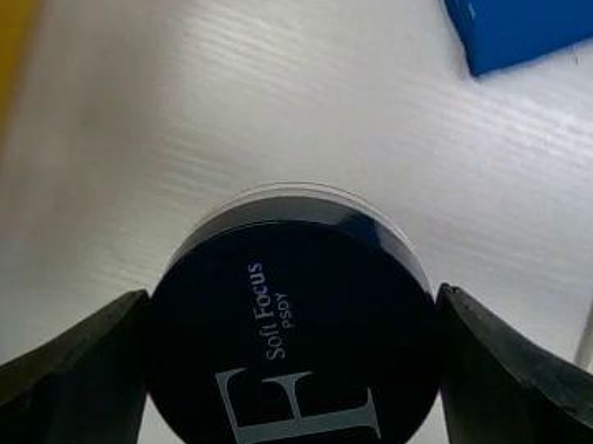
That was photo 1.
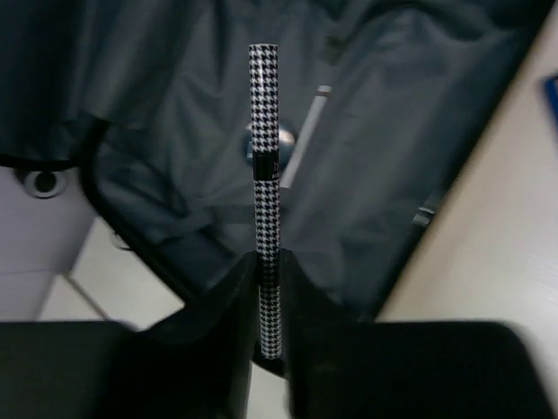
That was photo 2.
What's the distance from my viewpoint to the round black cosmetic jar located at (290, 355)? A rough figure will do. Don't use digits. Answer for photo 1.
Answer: five inches
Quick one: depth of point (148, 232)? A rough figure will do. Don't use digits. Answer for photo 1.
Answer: ten inches
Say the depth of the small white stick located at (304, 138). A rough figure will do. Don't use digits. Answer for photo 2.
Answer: seventeen inches
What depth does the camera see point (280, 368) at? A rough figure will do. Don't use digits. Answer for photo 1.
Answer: five inches
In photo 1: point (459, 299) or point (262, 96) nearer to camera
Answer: point (459, 299)
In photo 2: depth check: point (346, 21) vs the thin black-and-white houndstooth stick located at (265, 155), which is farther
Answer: point (346, 21)
